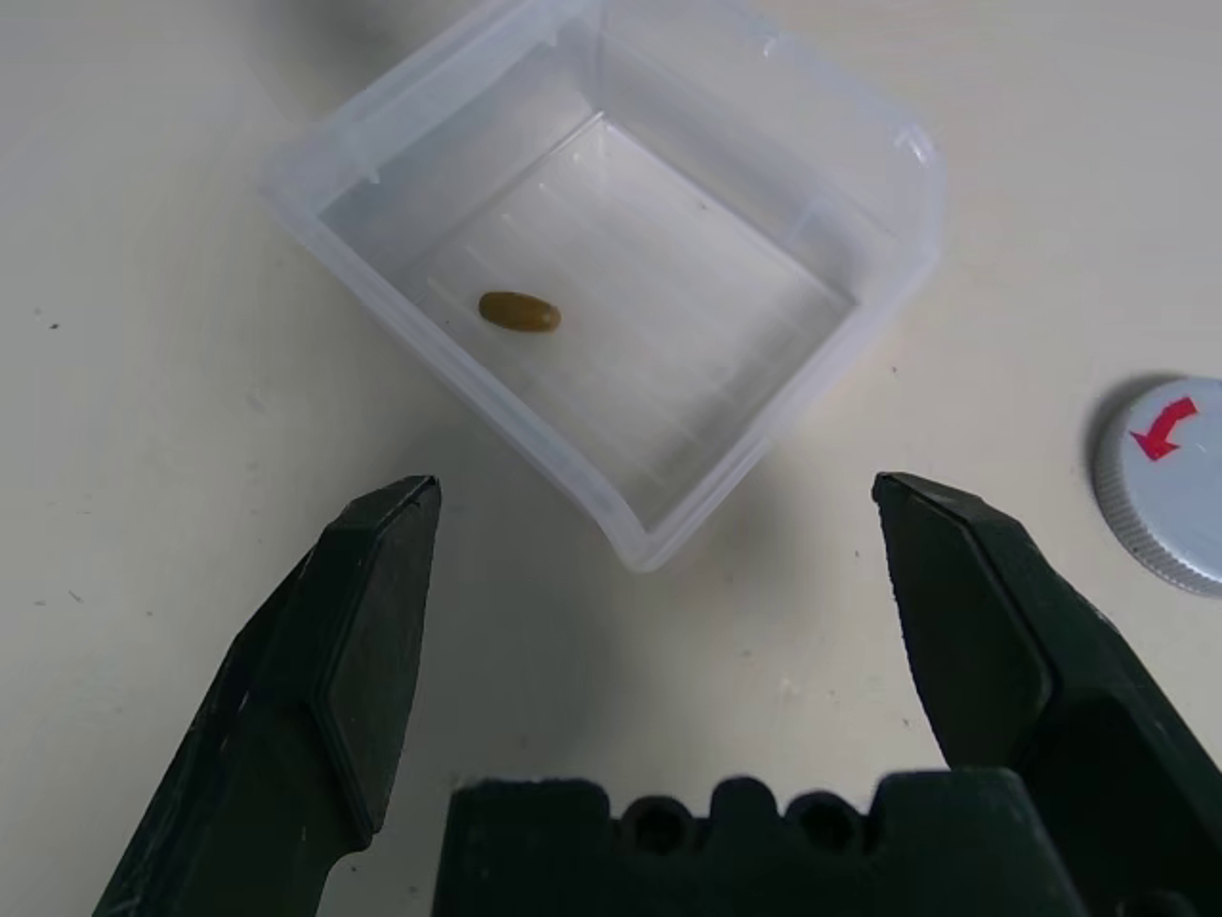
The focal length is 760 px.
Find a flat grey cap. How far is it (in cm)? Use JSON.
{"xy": [1163, 476], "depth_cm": 16.4}
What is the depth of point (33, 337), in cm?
18.4
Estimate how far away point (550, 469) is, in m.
0.17
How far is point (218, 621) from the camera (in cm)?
15.9
